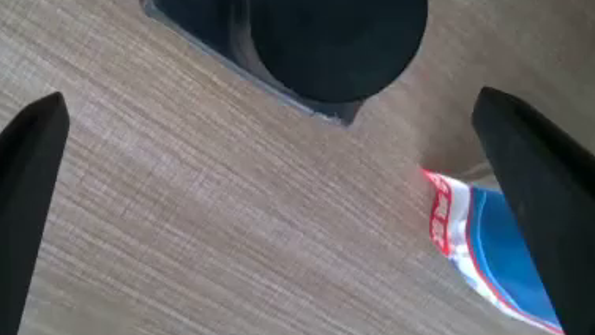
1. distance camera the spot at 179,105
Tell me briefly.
The camera is 23.0cm from the spot at 179,105.
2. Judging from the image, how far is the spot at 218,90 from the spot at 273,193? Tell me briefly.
Looks like 5.8cm.
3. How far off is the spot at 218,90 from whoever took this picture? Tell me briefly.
Approximately 23.4cm.
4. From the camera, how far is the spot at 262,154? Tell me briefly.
It's 24.9cm away.
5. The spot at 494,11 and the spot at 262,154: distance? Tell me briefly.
13.5cm
